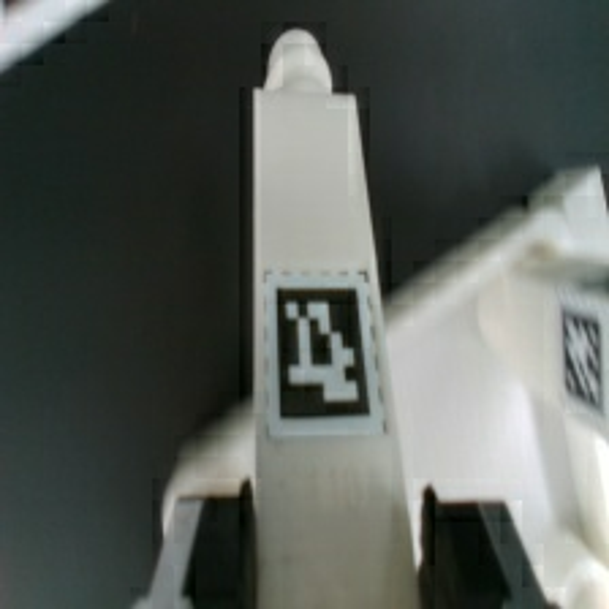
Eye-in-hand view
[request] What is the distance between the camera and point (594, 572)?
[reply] about 23.1 cm
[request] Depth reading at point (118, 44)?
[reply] about 21.2 cm
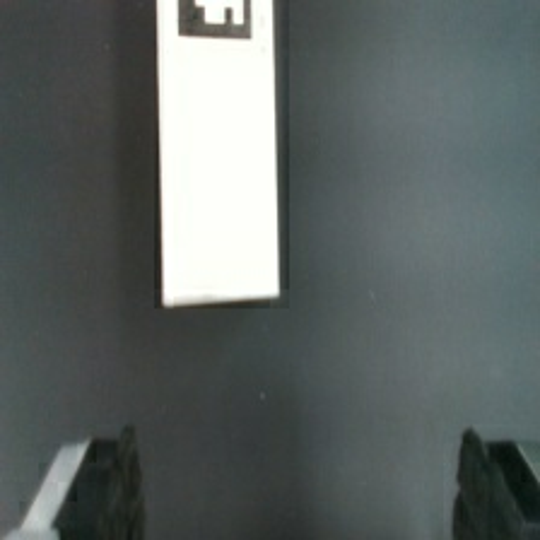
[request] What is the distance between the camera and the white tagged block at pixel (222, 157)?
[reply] about 10.1 cm
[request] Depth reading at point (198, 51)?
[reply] about 10.0 cm
